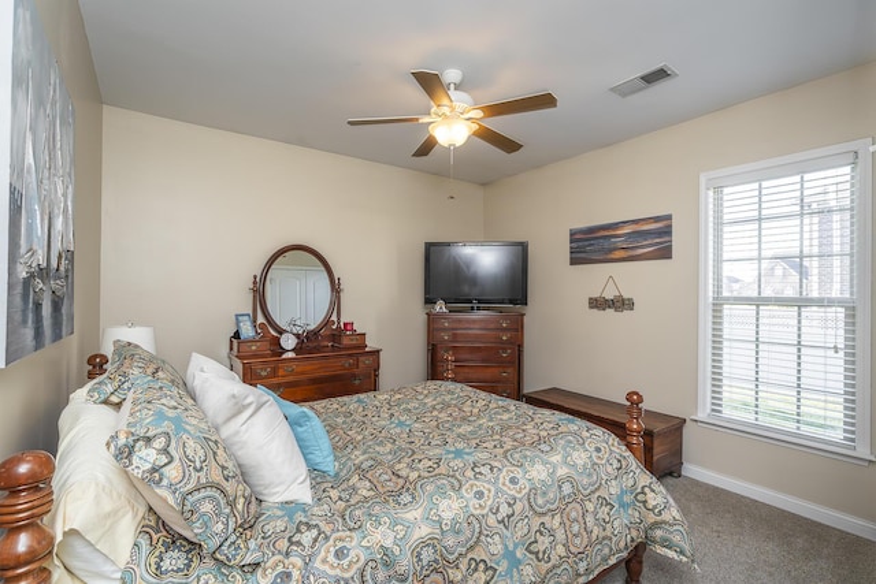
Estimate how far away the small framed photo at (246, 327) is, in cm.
337.0
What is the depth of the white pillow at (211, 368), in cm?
177.6
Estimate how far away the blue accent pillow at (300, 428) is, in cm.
160.3
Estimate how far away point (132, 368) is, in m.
1.49
